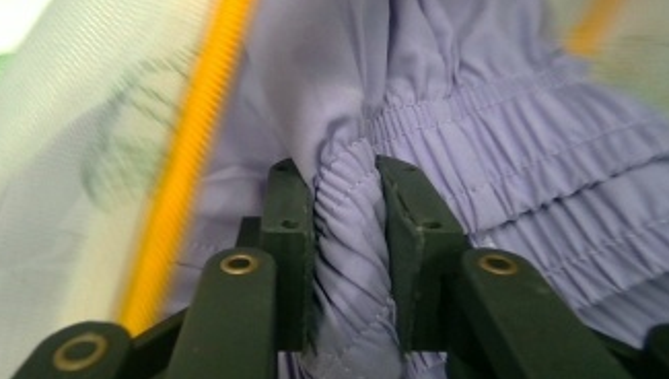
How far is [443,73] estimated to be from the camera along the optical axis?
0.443 ft

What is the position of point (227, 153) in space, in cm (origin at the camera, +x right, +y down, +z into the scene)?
(-2.7, -0.9, 11.2)

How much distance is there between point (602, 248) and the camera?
4.19 inches

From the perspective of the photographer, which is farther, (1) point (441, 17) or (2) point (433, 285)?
(1) point (441, 17)

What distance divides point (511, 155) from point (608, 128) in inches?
1.07

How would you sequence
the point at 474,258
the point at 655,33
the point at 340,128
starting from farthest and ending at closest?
1. the point at 655,33
2. the point at 340,128
3. the point at 474,258

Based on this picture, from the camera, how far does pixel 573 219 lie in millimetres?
112

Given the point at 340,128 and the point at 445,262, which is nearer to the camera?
the point at 445,262

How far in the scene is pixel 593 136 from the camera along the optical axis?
4.84 inches

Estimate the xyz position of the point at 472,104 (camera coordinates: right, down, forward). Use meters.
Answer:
(0.040, -0.025, 0.135)

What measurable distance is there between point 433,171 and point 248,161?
1.91 inches

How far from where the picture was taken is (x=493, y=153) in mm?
124

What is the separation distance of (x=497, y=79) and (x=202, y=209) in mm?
97

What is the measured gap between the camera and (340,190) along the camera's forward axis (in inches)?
3.66

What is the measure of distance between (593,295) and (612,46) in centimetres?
11.6

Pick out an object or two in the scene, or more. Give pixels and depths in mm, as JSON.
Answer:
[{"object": "garment", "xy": [495, 116], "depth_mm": 133}]

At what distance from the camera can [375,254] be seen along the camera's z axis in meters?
0.090

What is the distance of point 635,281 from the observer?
105 mm
